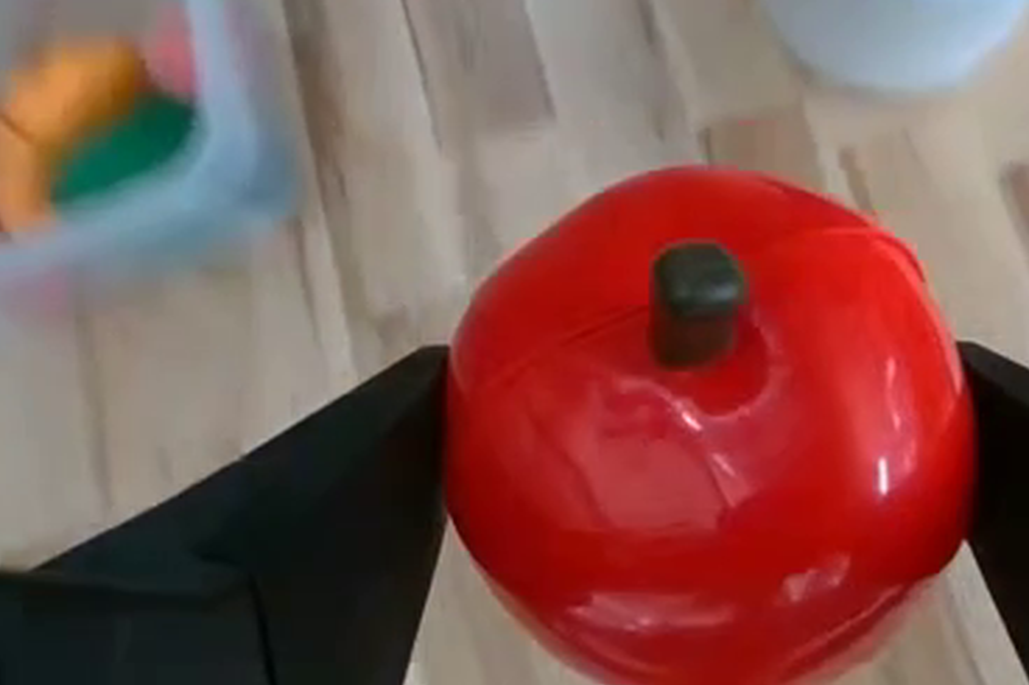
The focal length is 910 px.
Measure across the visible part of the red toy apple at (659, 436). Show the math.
Actual size: about 5.2 cm
Edges: (445, 436), (974, 436)
Size in pixels = 974 - 445 = 529 px
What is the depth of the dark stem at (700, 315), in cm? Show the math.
Actual size: about 1.1 cm
Edges: (700, 241), (700, 364)
Size in pixels = 364 - 241 = 123 px
Depth = focal length * actual size / size in pixels = 910 * 1.1 / 123 = 8.1 cm
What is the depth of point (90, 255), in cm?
23.8
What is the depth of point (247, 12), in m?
0.343
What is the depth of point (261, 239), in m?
0.319
